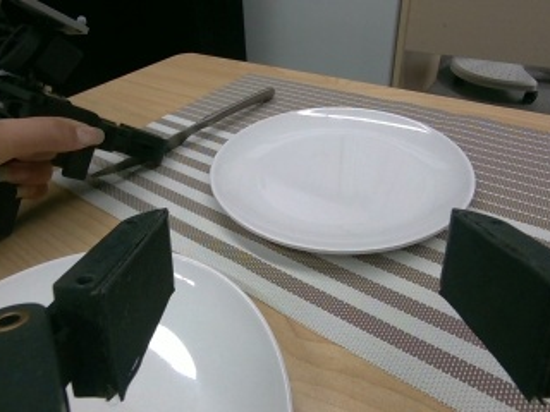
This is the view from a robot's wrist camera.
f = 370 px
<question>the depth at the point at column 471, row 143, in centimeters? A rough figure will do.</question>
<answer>Approx. 34 cm.</answer>
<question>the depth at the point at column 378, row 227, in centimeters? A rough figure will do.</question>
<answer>Approx. 25 cm.</answer>
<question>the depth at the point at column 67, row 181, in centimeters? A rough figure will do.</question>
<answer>Approx. 34 cm.</answer>
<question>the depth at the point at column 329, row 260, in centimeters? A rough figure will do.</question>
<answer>Approx. 24 cm.</answer>
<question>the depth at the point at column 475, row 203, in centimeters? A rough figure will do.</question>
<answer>Approx. 27 cm.</answer>
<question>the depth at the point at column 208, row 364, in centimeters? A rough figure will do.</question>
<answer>Approx. 18 cm.</answer>
